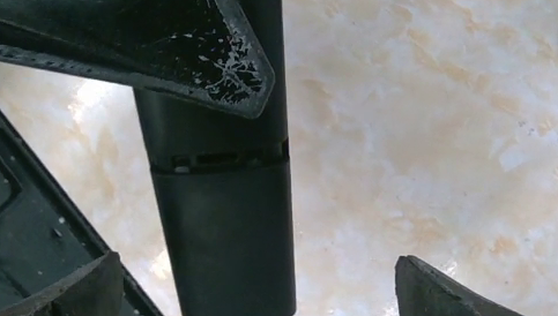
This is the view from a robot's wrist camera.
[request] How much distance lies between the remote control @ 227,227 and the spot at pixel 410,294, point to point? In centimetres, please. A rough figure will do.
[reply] 5 centimetres
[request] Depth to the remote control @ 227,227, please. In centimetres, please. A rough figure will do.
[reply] 15 centimetres
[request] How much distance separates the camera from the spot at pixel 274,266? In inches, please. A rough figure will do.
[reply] 6 inches
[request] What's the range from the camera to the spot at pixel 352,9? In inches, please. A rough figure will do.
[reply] 13 inches
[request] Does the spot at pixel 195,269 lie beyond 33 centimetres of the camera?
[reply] No
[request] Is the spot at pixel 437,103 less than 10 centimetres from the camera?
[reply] No
